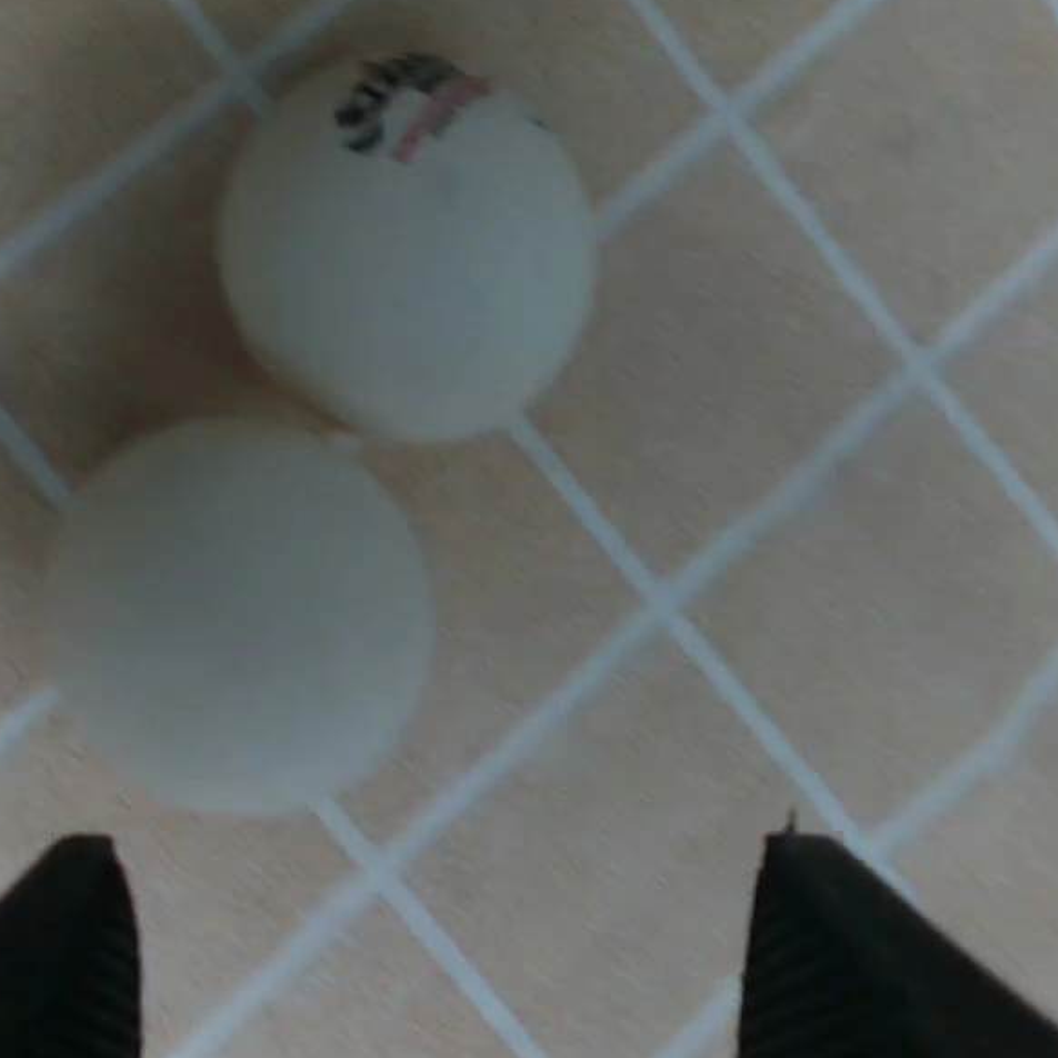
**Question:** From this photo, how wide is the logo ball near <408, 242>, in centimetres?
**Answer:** 4.0 cm

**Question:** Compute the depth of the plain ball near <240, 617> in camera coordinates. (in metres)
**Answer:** 0.152 m

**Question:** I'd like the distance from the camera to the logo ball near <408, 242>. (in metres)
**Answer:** 0.159 m

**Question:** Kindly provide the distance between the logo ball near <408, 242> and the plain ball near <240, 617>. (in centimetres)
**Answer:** 4.0 cm

